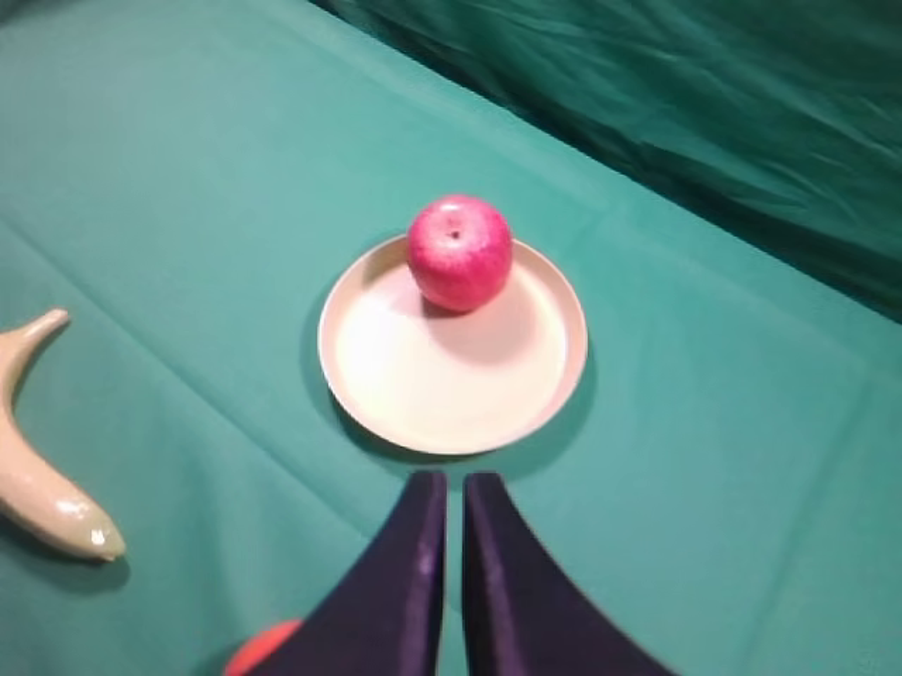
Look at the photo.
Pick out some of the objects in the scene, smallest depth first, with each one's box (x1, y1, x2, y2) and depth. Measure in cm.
yellow banana: [0, 308, 125, 561], 40.4 cm
red apple: [407, 194, 513, 313], 45.6 cm

